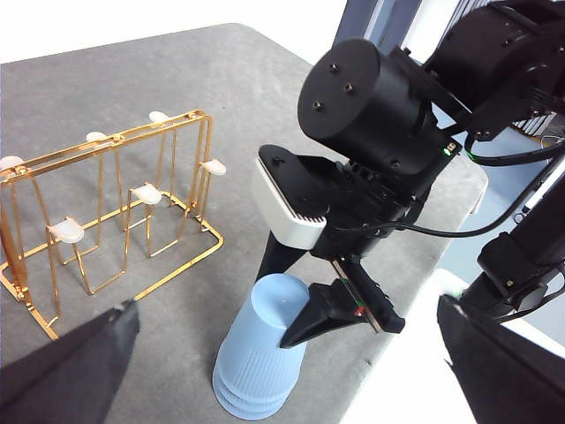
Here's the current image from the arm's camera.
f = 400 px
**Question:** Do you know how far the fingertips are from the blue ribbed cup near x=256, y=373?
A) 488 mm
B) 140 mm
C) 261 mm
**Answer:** C

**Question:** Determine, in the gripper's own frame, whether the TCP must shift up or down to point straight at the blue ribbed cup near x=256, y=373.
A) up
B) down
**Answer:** B

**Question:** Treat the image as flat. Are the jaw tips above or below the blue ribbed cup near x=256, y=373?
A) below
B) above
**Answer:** B

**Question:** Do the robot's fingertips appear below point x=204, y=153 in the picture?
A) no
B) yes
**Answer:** B

